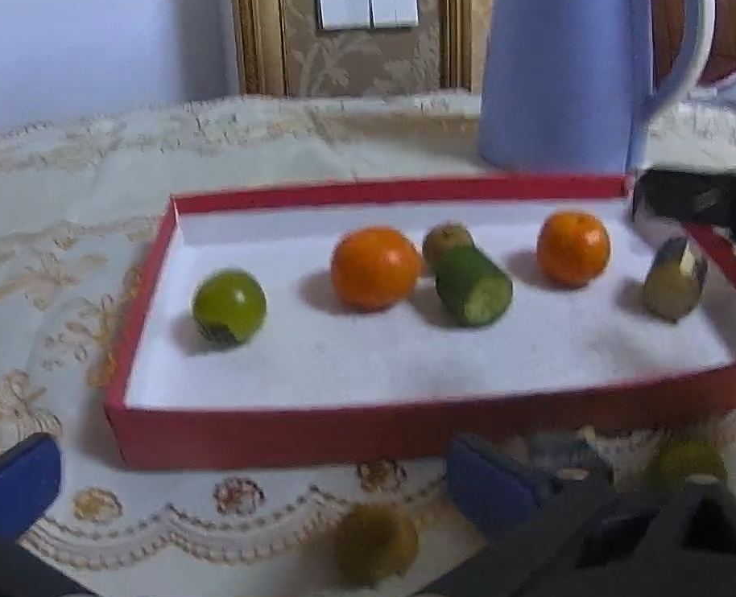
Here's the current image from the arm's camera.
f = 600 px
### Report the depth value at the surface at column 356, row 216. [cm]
37.0 centimeters

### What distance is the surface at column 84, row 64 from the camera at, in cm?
83.4 centimeters

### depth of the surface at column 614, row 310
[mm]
313 millimeters

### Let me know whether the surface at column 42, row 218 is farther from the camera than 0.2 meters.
yes

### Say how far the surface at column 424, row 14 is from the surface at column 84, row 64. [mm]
573 millimeters

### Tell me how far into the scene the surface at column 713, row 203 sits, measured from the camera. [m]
0.150 meters

